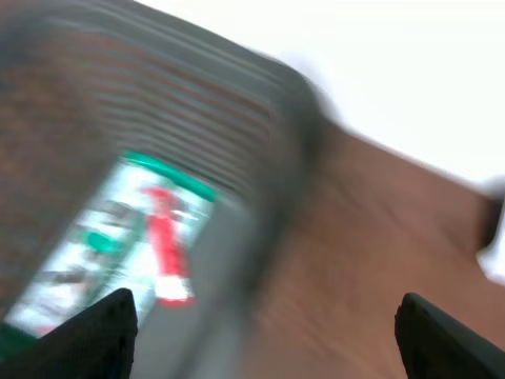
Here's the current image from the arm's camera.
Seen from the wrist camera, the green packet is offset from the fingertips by 216 millimetres left.
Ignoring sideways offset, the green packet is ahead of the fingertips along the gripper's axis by 277 millimetres.
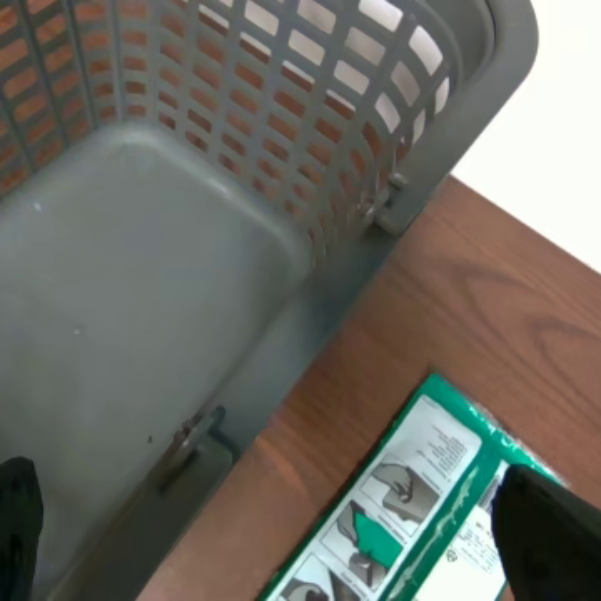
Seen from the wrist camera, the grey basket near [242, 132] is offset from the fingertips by 24 millimetres left.
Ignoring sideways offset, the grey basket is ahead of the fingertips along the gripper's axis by 380 millimetres.
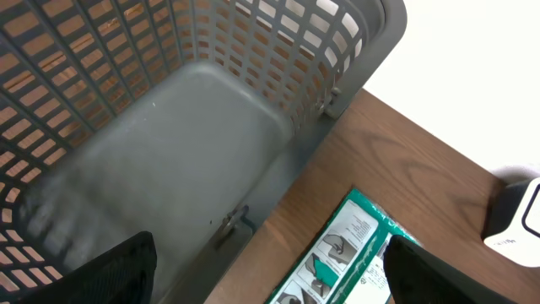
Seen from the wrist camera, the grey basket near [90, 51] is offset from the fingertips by 211 millimetres left.
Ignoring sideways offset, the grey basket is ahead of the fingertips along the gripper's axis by 264 millimetres.
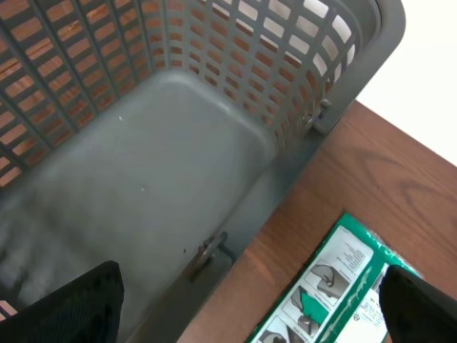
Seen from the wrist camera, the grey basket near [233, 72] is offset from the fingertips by 29 millimetres left.
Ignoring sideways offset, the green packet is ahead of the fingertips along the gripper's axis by 203 millimetres.
